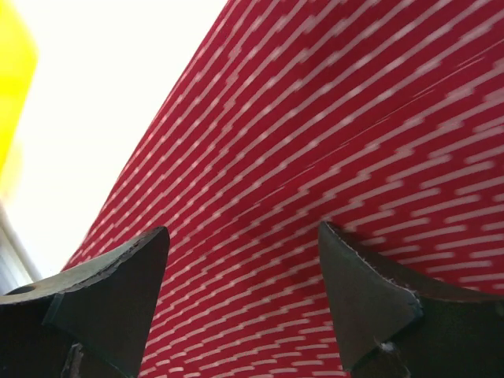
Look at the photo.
Would moving the gripper 60 mm in its pointing direction leave it still before the red cloth at x=315, y=125? True or false?

False.

Lateral offset direction of the red cloth at x=315, y=125 relative to the TCP: left or right?

right

